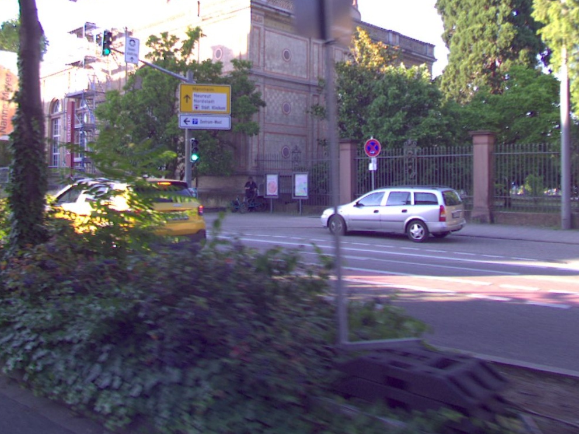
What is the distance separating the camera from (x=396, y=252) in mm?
14087

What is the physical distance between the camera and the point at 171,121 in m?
26.4

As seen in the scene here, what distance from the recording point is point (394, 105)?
2366 centimetres

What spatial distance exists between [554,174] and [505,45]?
12523mm

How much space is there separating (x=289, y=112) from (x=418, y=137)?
837 centimetres

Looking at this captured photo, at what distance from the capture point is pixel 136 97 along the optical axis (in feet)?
91.2

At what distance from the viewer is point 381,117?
25.6 meters

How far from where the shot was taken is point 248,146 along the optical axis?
1071 inches

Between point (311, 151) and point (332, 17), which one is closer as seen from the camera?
point (332, 17)

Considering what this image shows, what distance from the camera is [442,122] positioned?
75.9 feet

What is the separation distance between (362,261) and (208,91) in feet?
40.5

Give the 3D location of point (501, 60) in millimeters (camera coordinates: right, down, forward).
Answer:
(18168, -13043, 49287)

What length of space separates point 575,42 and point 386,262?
32.9 feet

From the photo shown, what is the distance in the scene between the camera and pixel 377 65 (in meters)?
25.9

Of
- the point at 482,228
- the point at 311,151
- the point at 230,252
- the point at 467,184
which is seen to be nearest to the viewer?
the point at 230,252

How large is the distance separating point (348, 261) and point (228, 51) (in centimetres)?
1898

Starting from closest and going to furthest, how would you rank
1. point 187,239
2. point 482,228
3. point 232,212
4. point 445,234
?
point 232,212 < point 187,239 < point 445,234 < point 482,228

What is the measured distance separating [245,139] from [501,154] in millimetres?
11925

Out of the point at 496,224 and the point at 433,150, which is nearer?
the point at 496,224

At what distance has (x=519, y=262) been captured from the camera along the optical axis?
12559mm

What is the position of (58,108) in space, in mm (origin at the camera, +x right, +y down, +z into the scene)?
(-18097, -8273, 44748)

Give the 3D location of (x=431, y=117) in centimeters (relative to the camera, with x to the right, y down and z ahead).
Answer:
(566, -389, 2316)

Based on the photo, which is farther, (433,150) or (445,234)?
(433,150)
